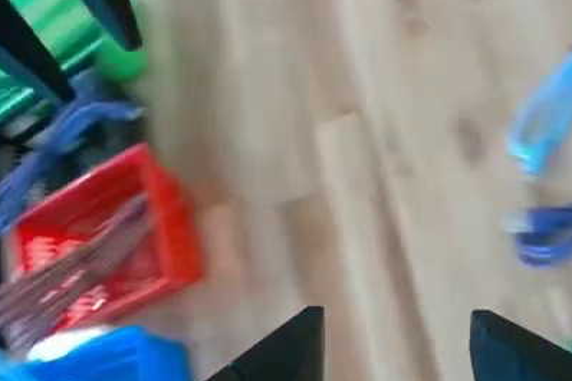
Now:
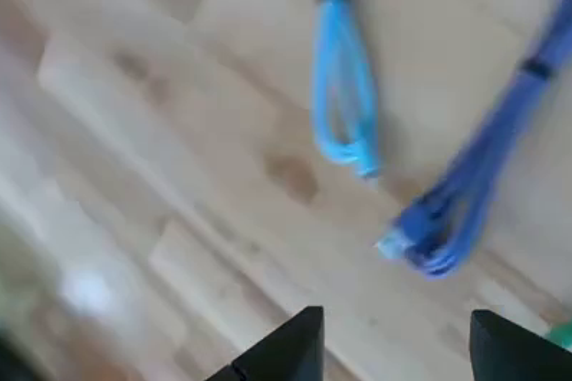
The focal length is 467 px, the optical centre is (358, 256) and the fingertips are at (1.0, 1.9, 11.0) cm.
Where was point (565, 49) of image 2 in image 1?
out of view
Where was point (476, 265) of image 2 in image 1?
[556, 275]
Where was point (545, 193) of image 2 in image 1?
out of view
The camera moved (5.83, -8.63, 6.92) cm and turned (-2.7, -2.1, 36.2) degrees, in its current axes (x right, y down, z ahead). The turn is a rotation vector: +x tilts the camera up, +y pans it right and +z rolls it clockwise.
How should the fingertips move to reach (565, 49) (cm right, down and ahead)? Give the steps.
Same point in image 1: out of view, so can't triangulate
Depth by eye: about 17.8 cm
Right of the camera: about 8.0 cm
Down from the camera: about -8.0 cm
From the fingertips = (right, down, depth) - fingertips = (8.0, -8.0, 17.8) - (1.0, 1.9, 11.0) = (7.0, -9.9, 6.8) cm
Would the fingertips close on that exact spot? no
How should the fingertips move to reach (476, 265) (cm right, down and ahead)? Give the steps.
Same point in image 1: (556, 275)
Lens distortion: small
Corrected for the turn = (556, 275) rotated by (2.7, 2.1, -36.2) degrees = (542, 126)
Parallax in y = 126 - 265 = -139 px
Pixels from centre = 126 - 256 = -130 px
Depth = (focal length * move down - pixels from centre * move ahead) / parallax = (467 * (-8.63) - (-130) * 6.92) / (-139) = (-4030.21 - (-899.6)) / (-139) = -3130.61 / (-139) = 22.5 cm
Right of the camera = (x - centre x) * depth / focal length = (476 - 358) * 22.5 / 467 = 5.7 cm
Down from the camera = (y - centre y) * depth / focal length = (265 - 256) * 22.5 / 467 = 0.4 cm
From the fingertips = (right, down, depth) - fingertips = (5.7, 0.4, 22.5) - (1.0, 1.9, 11.0) = (4.7, -1.5, 11.5) cm
Would the fingertips close on that exact spot? no
